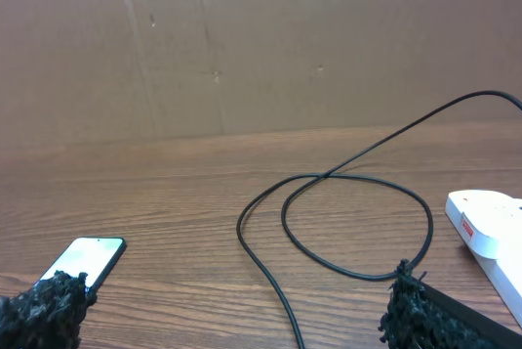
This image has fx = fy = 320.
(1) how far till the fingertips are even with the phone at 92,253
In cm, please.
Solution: 23.2 cm
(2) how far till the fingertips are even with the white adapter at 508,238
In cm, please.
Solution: 14.3 cm
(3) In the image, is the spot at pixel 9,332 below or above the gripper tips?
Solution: below
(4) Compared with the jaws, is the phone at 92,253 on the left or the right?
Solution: left
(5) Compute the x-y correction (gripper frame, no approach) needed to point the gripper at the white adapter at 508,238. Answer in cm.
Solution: right: 22.0 cm / down: 8.3 cm
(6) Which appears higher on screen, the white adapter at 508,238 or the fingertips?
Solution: the white adapter at 508,238
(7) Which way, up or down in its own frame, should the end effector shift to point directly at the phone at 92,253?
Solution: down
